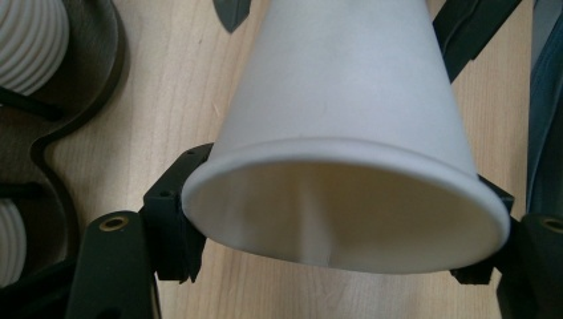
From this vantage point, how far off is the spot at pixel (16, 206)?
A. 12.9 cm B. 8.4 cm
A
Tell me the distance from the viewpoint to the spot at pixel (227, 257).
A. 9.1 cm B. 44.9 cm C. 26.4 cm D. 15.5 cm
D
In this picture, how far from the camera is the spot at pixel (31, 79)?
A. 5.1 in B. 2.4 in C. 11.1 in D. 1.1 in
A
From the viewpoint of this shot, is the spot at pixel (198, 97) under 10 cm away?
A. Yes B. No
B
